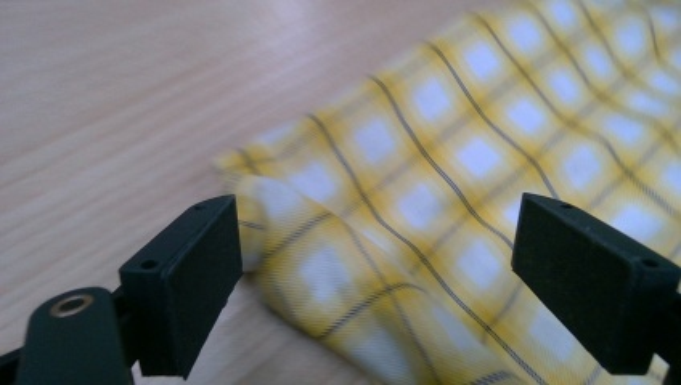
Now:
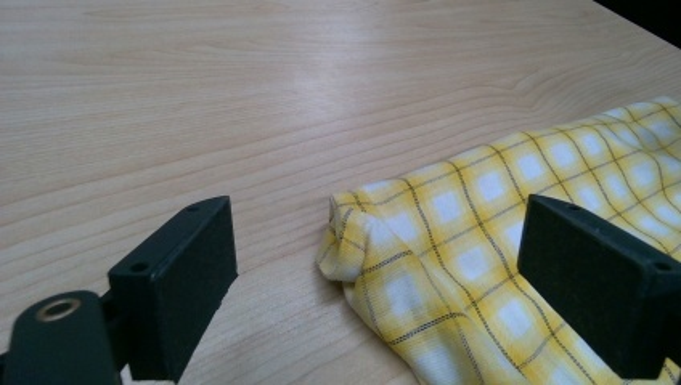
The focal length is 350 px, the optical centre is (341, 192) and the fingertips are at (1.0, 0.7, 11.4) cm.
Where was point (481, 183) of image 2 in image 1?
[418, 99]
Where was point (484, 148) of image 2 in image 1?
[419, 48]
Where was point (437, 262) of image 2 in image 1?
[370, 215]
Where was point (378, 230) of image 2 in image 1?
[278, 196]
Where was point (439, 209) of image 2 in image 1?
[364, 146]
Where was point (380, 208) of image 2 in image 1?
[282, 164]
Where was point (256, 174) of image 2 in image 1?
[133, 149]
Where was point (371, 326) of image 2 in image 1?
[291, 321]
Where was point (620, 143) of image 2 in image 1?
[602, 5]
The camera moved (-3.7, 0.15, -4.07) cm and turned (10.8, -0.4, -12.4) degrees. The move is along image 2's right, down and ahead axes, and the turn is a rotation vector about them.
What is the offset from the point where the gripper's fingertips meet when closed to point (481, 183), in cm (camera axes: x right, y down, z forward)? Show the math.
Match in image 1: (418, 99)
Lens distortion: small
Without the rotation = (418, 99) rotated by (-10.8, 0.4, 12.4) degrees = (429, 185)
Parallax in x = 429 − 481 = -52 px
Pixels from centre = 429 − 341 = 88 px
Depth = (focal length × move right − pixels from centre × move ahead) / parallax = (350 × (-3.7) − 88 × (-4.07)) / (-52) = (-1295 − (-358.16)) / (-52) = -936.84 / (-52) = 18.0 cm
Right of the camera = (x − centre x) × depth / focal length = (481 − 341) × 18.0 / 350 = 7.2 cm
Down from the camera = (y − centre y) × depth / focal length = (183 − 192) × 18.0 / 350 = -0.5 cm
From the fingertips = (right, down, depth) − fingertips = (7.2, -0.5, 18.0) − (1.0, 0.7, 11.4) = (6.2, -1.2, 6.6) cm
Between the fingers? no
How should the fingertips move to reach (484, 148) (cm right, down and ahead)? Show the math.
Match in image 1: (419, 48)
Lens distortion: small
Without the rotation = (419, 48) rotated by (-10.8, 0.4, 12.4) degrees = (438, 139)
Parallax in x = 438 − 484 = -46 px
Pixels from centre = 438 − 341 = 97 px
Depth = (focal length × move right − pixels from centre × move ahead) / parallax = (350 × (-3.7) − 97 × (-4.07)) / (-46) = (-1295 − (-394.79)) / (-46) = -900.21 / (-46) = 19.6 cm
Right of the camera = (x − centre x) × depth / focal length = (484 − 341) × 19.6 / 350 = 8.0 cm
Down from the camera = (y − centre y) × depth / focal length = (148 − 192) × 19.6 / 350 = -2.5 cm
From the fingertips = (right, down, depth) − fingertips = (8.0, -2.5, 19.6) − (1.0, 0.7, 11.4) = (7.0, -3.2, 8.2) cm
Between the fingers? no
